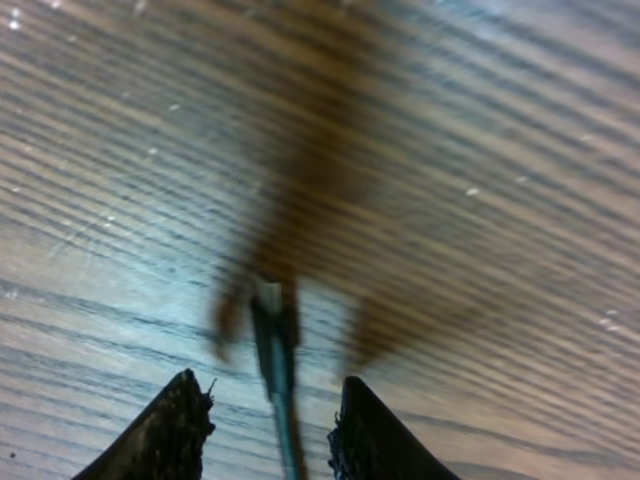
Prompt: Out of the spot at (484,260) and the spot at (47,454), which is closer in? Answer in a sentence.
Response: The closer one is the spot at (484,260).

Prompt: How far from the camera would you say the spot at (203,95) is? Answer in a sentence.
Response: It's 7.7 centimetres away.

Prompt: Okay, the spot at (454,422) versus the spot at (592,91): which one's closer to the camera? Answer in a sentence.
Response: The spot at (592,91) sits closer.

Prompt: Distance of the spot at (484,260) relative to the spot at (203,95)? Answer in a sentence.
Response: My estimate is 6.3 centimetres.

